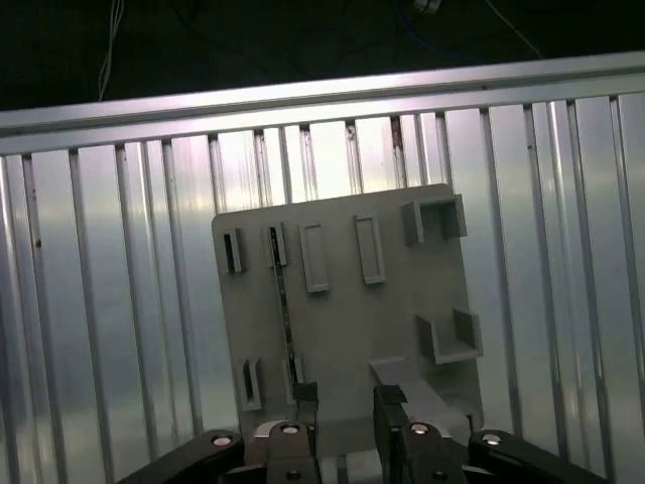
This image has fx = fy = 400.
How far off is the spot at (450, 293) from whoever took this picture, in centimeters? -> Approximately 34.1 cm.
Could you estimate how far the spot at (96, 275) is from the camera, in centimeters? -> The spot at (96, 275) sits about 33.9 cm away.
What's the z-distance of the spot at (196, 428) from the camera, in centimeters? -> 34.1 cm.
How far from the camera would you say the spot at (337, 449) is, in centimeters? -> 34.1 cm.
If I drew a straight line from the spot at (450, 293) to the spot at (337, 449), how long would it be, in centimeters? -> Approximately 16.5 cm.
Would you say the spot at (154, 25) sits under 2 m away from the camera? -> Yep
